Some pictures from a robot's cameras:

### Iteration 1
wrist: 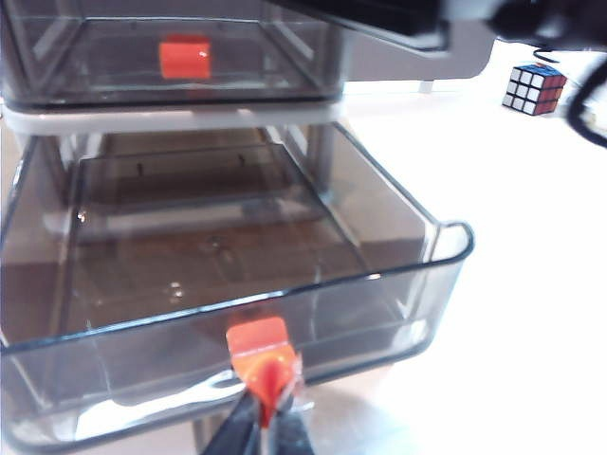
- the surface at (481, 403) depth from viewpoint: 24 centimeters
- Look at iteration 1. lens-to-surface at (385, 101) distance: 69 centimeters

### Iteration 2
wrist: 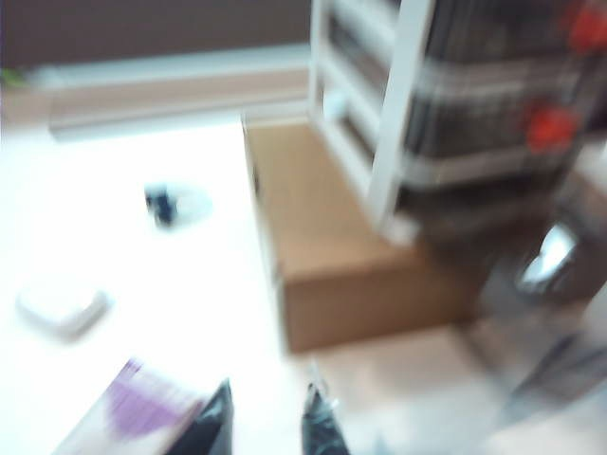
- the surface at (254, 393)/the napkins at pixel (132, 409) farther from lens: the surface at (254, 393)
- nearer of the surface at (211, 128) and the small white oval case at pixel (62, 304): the small white oval case at pixel (62, 304)

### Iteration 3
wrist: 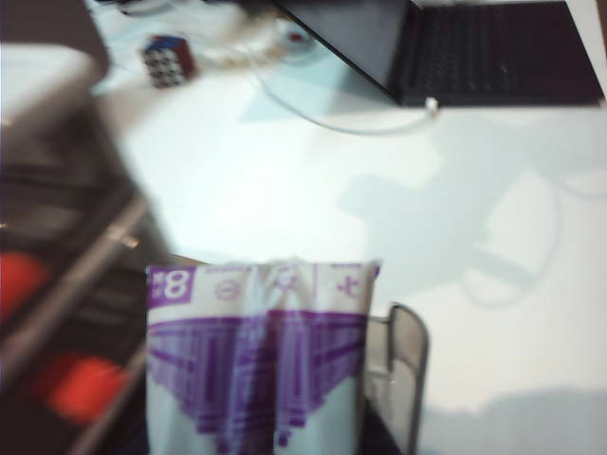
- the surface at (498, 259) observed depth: 36 centimeters
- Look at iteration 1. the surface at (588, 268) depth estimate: 35 centimeters

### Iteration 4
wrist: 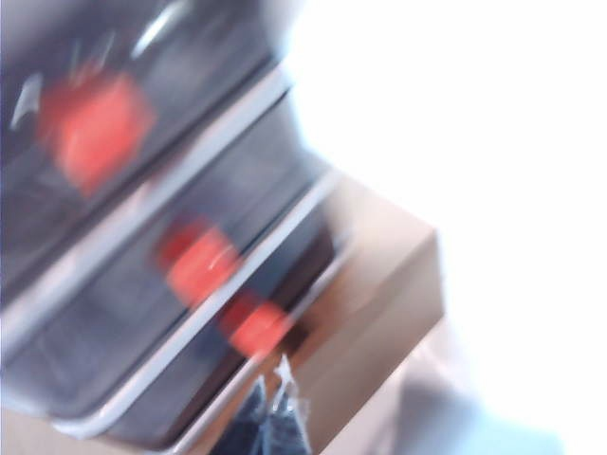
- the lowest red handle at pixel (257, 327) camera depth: 18 centimeters
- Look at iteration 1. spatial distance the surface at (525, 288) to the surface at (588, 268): 7 centimeters
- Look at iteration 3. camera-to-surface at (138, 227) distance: 16 centimeters
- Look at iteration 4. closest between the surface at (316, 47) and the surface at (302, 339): the surface at (302, 339)
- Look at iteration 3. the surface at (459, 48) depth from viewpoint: 60 centimeters
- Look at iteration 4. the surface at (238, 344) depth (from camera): 18 centimeters
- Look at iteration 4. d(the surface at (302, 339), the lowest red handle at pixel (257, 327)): 3 centimeters
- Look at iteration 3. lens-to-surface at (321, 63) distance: 67 centimeters
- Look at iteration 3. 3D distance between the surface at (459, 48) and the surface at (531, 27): 11 centimeters
